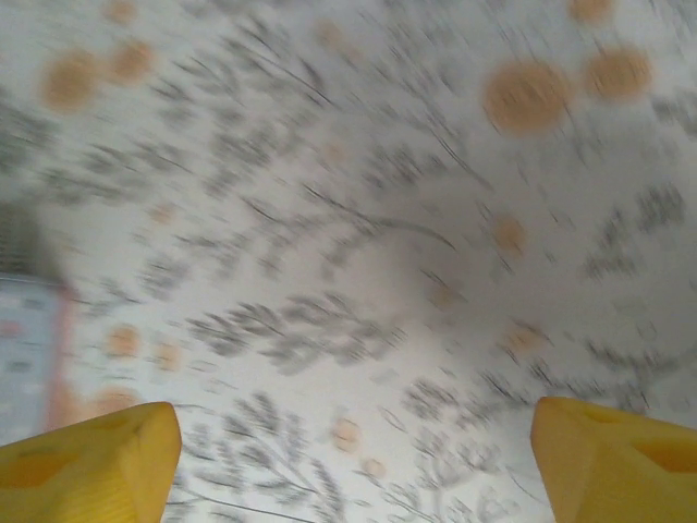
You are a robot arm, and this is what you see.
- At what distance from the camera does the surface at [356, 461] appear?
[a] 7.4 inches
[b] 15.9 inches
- [a]
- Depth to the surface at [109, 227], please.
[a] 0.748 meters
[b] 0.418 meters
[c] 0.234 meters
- [c]
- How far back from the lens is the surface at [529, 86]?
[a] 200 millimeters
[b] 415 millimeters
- [a]
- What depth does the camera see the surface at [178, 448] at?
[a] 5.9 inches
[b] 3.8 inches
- [b]
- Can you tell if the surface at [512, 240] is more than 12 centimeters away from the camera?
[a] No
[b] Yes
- [b]
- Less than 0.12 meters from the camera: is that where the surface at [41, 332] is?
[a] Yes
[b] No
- [b]
